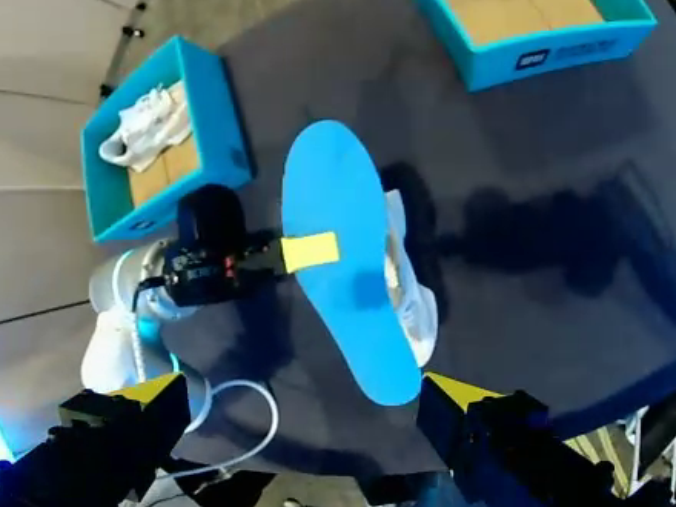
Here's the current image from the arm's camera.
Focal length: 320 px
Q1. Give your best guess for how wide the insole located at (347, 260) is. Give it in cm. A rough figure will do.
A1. I'd estimate 8 centimetres.

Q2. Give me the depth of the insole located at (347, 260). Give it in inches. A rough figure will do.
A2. Close to 10 inches.

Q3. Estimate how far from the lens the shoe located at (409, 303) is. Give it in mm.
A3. 407 millimetres, roughly.

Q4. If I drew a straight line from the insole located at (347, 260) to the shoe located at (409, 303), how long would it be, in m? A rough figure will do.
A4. About 0.20 metres.

